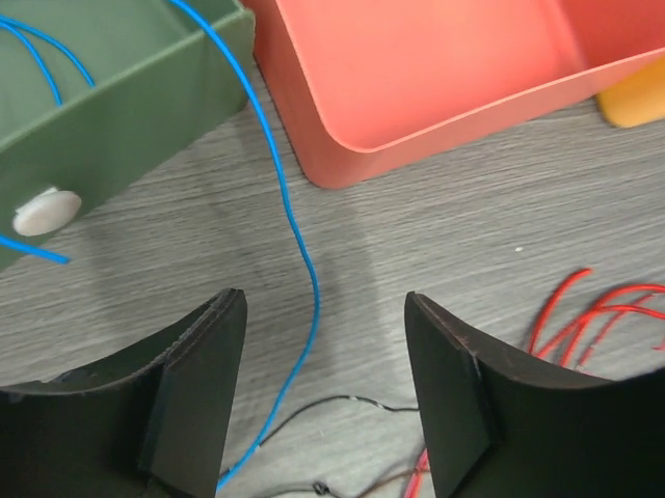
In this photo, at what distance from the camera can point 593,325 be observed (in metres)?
0.22

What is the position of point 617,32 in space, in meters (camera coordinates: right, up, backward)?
(0.144, 0.111, -0.204)

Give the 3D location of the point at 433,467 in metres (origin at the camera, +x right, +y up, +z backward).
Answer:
(0.027, -0.058, -0.108)

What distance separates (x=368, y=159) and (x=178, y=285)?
0.320 feet

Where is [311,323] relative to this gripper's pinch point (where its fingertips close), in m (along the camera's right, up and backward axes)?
(-0.007, -0.015, -0.037)

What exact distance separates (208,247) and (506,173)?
0.515 feet

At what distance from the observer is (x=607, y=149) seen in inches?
9.17

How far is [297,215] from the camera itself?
19.0cm

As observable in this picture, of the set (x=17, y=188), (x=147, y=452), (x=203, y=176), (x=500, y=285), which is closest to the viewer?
(x=147, y=452)

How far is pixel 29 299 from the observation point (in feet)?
0.54

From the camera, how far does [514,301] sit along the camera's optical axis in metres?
0.21

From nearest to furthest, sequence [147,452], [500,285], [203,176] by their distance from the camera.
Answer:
[147,452] < [203,176] < [500,285]

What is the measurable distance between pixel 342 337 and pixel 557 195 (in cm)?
14.2

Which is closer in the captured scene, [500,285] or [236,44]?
[236,44]

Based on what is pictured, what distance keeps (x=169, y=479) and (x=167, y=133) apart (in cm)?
12.2

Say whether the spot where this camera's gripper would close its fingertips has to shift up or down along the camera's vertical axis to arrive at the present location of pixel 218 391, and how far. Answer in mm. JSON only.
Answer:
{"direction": "down", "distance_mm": 21}

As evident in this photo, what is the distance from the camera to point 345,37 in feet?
0.67

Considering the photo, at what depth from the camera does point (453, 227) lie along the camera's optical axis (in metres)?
0.21

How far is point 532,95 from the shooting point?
0.522ft

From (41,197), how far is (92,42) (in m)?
0.09

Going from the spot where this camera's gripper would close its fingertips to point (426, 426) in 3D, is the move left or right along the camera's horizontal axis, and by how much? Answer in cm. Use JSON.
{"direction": "right", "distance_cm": 3.0}

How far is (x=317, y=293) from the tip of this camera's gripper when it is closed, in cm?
2.0

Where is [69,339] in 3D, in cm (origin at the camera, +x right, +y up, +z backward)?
(-10.8, -3.6, -16.5)

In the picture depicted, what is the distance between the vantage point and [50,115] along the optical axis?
0.11 metres

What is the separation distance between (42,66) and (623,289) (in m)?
0.30

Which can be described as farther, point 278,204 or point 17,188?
point 278,204

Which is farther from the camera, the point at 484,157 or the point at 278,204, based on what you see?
the point at 484,157
